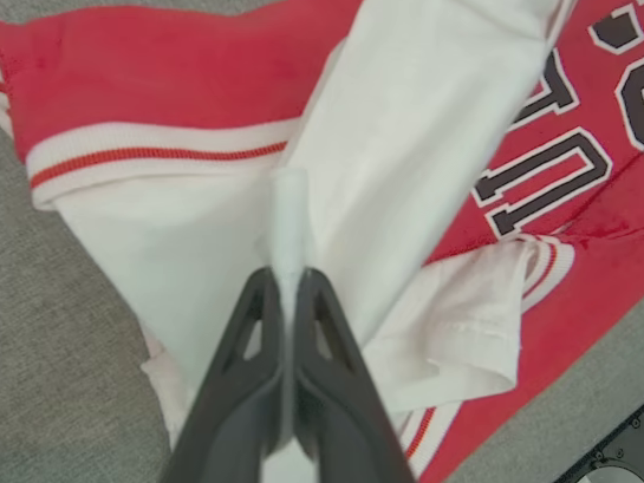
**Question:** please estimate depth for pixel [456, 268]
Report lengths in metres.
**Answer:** The depth is 0.206 m.

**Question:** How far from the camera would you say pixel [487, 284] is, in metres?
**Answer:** It's about 0.196 m away.

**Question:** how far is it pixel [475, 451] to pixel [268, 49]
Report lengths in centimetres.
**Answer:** About 17.2 cm apart.

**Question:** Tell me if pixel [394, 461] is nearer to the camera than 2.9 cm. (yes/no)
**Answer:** No.

